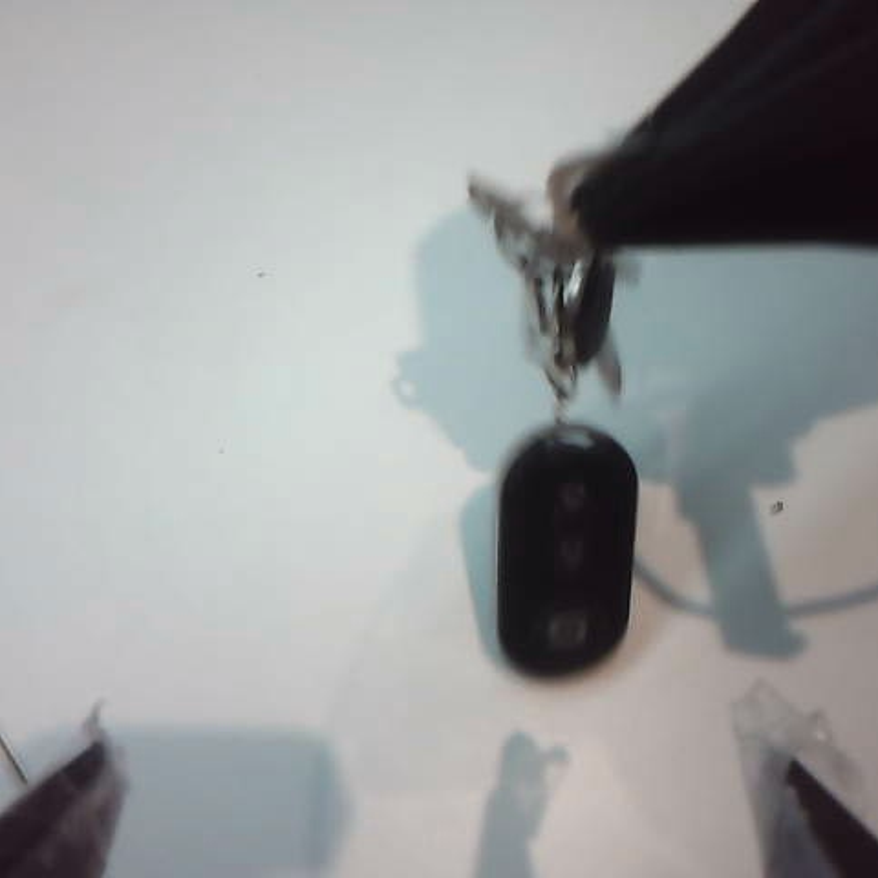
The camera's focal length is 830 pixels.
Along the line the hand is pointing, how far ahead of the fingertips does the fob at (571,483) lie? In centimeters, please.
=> 10.2 centimeters
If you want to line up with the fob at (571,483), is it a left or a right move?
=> right
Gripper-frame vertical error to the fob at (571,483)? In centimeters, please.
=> down: 2.5 centimeters
